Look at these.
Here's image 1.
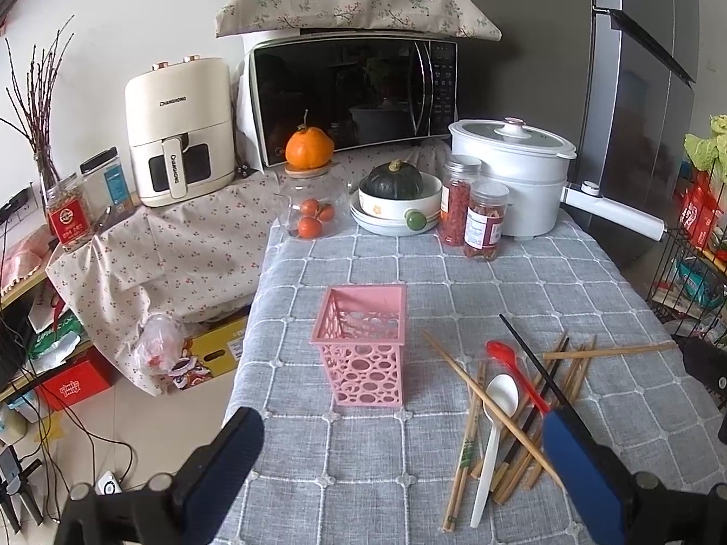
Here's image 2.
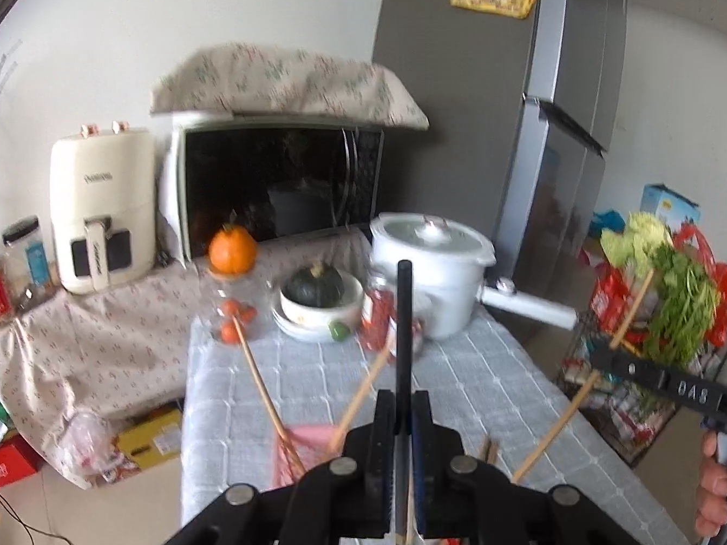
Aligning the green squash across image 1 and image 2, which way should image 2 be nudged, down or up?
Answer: Up.
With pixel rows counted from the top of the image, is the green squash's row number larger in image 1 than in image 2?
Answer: No.
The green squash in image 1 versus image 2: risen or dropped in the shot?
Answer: Risen.
